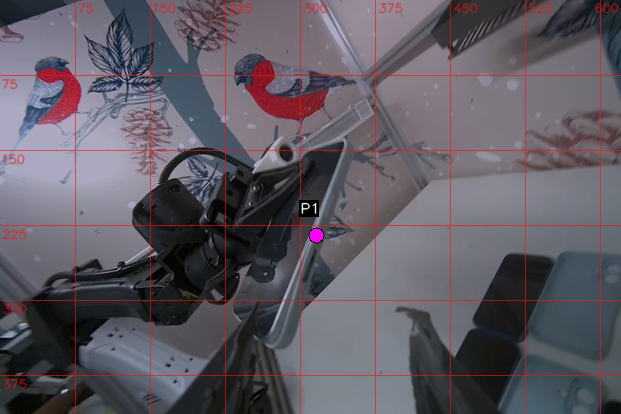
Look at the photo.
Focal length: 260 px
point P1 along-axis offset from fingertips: 8 centimetres
